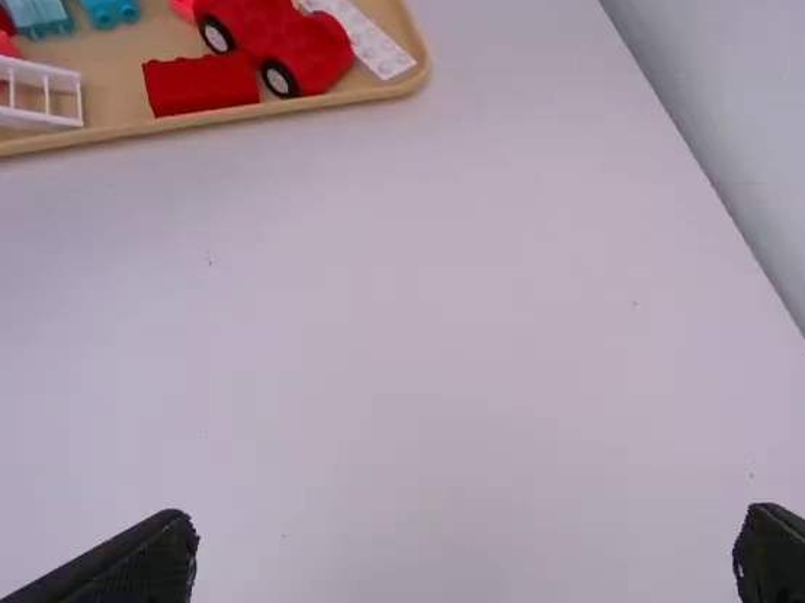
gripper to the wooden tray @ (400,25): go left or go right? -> Left
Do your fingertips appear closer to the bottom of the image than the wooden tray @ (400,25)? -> Yep
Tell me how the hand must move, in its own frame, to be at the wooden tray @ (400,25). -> Left by 2.1in, up by 3.7in and forward by 16.3in
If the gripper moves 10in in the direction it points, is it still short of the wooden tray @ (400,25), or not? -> Yep
